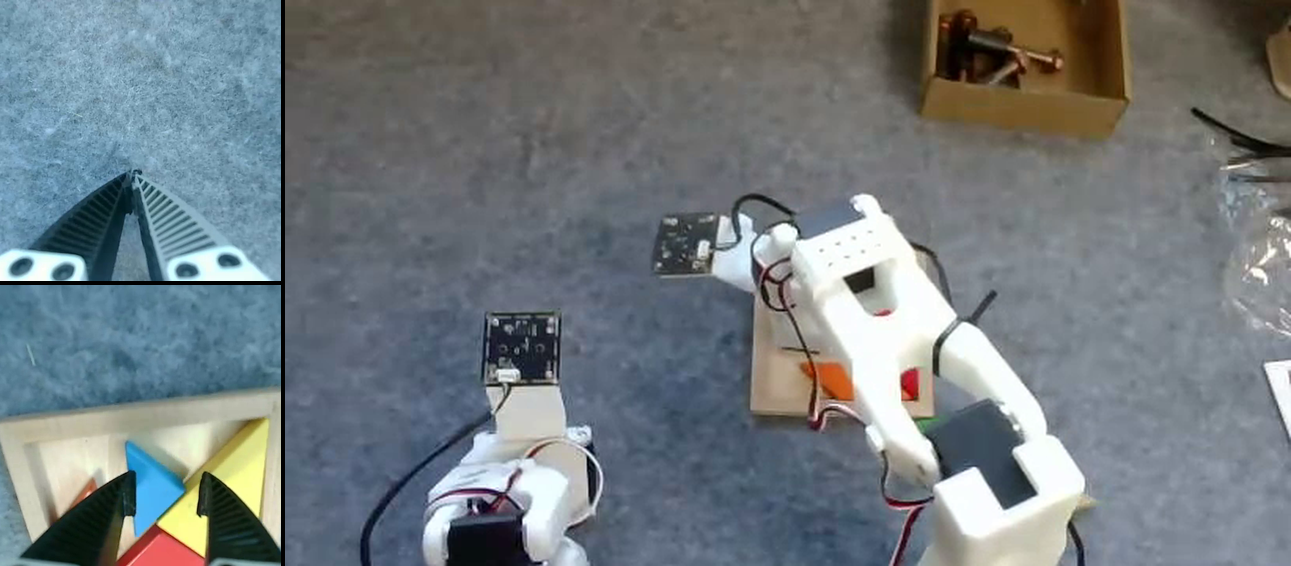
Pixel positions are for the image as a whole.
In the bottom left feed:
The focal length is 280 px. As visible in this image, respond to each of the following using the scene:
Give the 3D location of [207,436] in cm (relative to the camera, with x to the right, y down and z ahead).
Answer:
(3.0, 0.5, 12.1)

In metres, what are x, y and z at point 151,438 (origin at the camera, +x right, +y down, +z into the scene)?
(0.005, 0.006, 0.122)

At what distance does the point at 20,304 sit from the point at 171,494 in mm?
93

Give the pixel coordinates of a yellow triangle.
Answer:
(238, 462)

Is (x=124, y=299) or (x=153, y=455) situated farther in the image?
(x=153, y=455)

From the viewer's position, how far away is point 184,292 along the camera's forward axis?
10.3 cm

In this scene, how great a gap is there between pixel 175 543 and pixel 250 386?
81 millimetres

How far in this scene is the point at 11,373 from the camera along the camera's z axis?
0.113 m

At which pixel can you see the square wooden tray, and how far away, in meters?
(143,413), 0.112 meters

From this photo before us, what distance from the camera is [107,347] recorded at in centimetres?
11.0

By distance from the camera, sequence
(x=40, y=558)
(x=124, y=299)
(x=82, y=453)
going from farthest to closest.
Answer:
(x=82, y=453)
(x=124, y=299)
(x=40, y=558)

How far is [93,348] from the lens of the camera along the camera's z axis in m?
0.110

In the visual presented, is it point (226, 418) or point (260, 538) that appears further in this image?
point (226, 418)

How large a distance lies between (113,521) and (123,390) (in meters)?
0.051

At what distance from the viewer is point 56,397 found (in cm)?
11.7

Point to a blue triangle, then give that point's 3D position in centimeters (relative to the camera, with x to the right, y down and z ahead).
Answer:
(152, 484), at (0.5, 2.5, 11.8)

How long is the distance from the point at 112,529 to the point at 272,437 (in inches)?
2.93

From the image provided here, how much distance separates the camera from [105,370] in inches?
4.44

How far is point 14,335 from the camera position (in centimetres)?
10.8

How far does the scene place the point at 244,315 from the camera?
0.348ft
